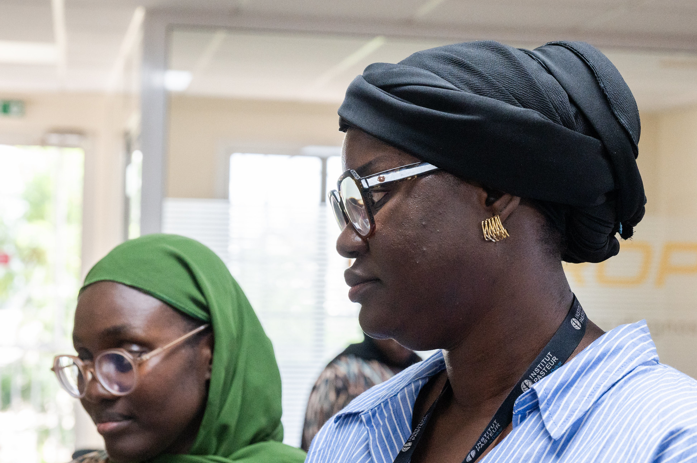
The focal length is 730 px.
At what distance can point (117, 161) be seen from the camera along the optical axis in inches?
225

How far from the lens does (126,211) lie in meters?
4.86

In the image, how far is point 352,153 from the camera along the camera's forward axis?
954 millimetres

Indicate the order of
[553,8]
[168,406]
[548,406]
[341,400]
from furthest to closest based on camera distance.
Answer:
[553,8] > [341,400] > [168,406] > [548,406]

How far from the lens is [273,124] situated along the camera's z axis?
13.3 ft

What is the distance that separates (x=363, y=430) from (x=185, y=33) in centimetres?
315

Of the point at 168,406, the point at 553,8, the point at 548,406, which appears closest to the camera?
the point at 548,406

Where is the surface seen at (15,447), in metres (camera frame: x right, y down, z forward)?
(-2.81, 1.83, 6.14)

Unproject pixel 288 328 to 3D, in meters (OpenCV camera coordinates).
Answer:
(-0.33, 0.54, 4.02)

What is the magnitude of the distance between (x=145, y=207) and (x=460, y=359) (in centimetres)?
311

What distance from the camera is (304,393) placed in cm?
401

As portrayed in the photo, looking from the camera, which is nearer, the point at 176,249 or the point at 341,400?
the point at 176,249

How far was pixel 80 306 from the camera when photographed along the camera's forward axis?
1.37 m

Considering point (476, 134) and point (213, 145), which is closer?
point (476, 134)

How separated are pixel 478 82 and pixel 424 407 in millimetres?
492

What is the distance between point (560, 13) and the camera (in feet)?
12.1

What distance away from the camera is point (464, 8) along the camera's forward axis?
3645 mm

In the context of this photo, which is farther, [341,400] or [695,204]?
[695,204]

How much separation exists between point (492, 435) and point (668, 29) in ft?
12.2

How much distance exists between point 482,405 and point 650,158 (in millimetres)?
3436

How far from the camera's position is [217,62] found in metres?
3.88

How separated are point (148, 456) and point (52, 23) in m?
3.52

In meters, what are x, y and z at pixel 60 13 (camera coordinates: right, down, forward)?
(-1.57, -1.19, 3.97)
